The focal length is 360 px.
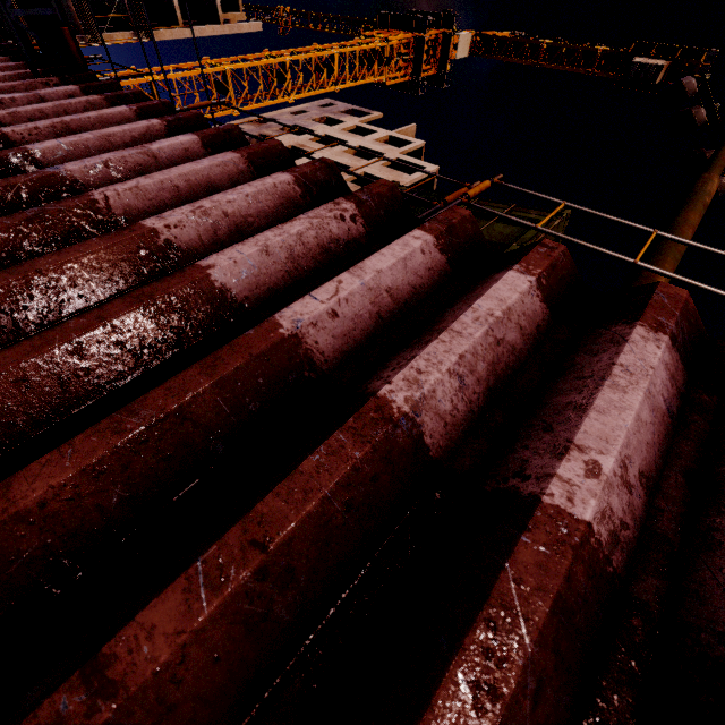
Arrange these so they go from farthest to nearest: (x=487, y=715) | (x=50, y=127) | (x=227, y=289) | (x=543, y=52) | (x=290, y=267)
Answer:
(x=543, y=52)
(x=50, y=127)
(x=290, y=267)
(x=227, y=289)
(x=487, y=715)

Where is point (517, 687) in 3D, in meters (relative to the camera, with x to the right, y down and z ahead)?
(0.28, 0.58, 0.65)

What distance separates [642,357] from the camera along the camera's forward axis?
1208 millimetres

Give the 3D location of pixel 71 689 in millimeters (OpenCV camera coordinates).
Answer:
(-506, 569, 631)

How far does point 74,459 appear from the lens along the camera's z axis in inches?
36.1

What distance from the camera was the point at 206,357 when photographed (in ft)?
3.81

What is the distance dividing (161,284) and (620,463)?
5.37 feet

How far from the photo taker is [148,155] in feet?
7.80

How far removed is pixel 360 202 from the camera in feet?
6.40

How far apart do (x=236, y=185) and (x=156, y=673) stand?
2.40m

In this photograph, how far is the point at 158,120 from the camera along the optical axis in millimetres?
2789

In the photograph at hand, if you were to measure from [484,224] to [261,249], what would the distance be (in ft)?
10.3

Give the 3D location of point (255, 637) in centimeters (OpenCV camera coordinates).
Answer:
(-22, 56, 75)

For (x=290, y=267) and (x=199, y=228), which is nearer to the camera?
(x=290, y=267)

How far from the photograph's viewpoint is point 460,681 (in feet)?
2.14

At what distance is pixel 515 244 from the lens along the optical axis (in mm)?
3559

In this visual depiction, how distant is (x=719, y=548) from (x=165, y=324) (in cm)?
179

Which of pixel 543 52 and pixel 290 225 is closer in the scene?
pixel 290 225

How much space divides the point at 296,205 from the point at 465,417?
1628 mm

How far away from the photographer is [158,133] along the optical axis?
276 cm

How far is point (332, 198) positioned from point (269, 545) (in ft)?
6.74

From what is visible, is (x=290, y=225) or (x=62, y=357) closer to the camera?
(x=62, y=357)

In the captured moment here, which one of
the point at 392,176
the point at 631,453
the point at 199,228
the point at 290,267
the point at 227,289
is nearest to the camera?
the point at 631,453
